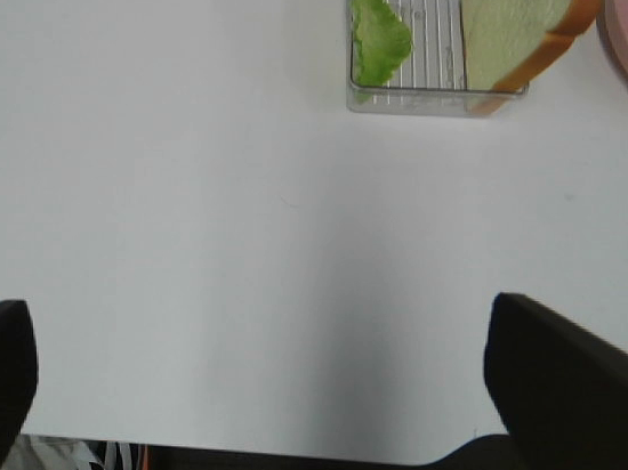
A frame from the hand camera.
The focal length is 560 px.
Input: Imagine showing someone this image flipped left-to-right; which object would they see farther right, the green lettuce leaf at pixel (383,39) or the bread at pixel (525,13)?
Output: the green lettuce leaf
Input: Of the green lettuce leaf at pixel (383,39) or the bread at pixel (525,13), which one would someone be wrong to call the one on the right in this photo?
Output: the green lettuce leaf
